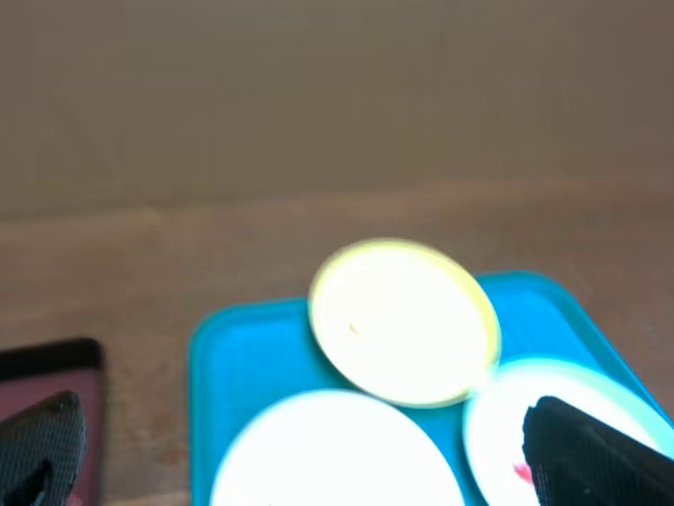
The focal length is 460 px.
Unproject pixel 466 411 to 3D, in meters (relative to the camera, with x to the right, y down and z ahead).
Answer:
(0.116, 0.143, 0.419)

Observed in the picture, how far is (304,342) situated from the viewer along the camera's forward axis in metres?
0.458

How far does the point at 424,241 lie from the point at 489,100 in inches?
8.57

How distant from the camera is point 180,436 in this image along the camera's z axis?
1.249ft

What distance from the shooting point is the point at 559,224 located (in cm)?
63.4

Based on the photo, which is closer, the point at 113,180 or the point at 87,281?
the point at 87,281

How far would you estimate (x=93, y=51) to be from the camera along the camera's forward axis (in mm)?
466

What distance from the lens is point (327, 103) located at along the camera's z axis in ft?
1.886

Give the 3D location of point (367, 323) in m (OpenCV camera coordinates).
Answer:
(0.030, 0.072, 0.469)

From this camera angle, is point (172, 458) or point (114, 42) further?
point (114, 42)

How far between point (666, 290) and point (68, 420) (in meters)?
0.645

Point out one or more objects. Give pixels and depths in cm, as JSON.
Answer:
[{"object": "white plate", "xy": [339, 450], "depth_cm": 38.1}]

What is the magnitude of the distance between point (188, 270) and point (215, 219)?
3.69 inches

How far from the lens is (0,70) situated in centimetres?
45.4

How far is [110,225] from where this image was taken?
0.563 meters

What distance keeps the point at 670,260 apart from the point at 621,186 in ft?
0.522

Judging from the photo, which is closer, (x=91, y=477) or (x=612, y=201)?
(x=91, y=477)

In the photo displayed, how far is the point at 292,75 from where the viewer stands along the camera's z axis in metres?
0.539
